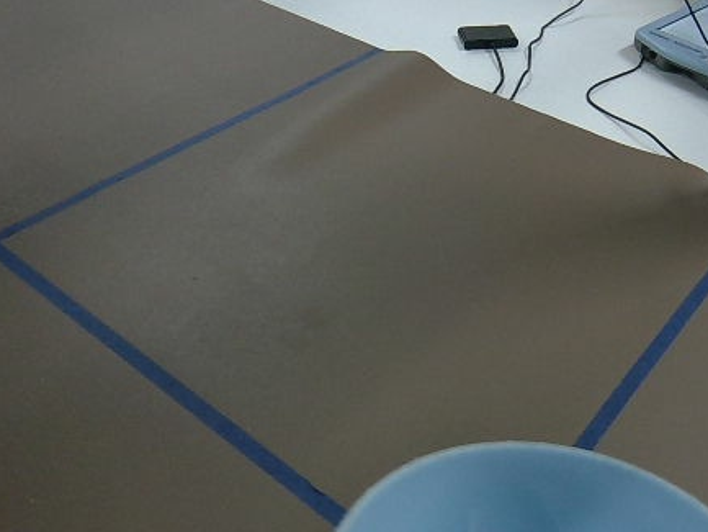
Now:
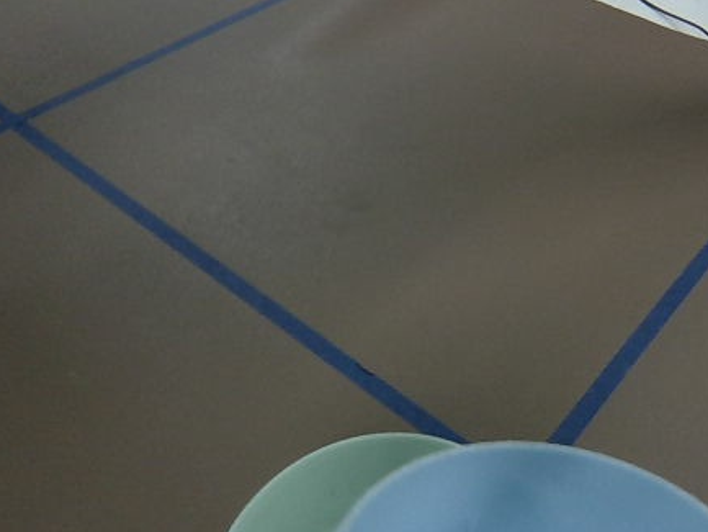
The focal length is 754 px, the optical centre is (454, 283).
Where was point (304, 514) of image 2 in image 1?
out of view
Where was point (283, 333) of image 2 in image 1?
[239, 452]
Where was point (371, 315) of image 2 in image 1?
[324, 432]
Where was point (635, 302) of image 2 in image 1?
[575, 413]
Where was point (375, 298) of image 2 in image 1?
[328, 415]
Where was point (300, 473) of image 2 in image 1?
out of view
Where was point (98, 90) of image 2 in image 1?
[70, 210]
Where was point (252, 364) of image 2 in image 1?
[208, 484]
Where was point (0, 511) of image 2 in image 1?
out of view
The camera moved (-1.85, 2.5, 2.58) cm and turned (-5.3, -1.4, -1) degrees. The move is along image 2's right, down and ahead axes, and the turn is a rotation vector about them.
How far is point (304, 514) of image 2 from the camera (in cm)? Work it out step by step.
Same point in image 1: out of view, so can't triangulate
Estimated depth ≈ 29.1 cm
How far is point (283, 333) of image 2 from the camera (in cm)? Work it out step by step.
Same point in image 1: (239, 452)
Lens distortion: small
Corrected for the turn = (239, 452) rotated by (5.3, 1.4, 1) degrees = (260, 376)
Disparity in y = 376 - 333 = 43 px
Pixels from centre = 376 - 283 = 93 px
Depth = (focal length · move down - pixels from centre · move ahead) / disparity = (754 · 2.5 - 93 · 2.58) / 43 = (1885 - 239.94) / 43 = 1645.06 / 43 = 38.3 cm
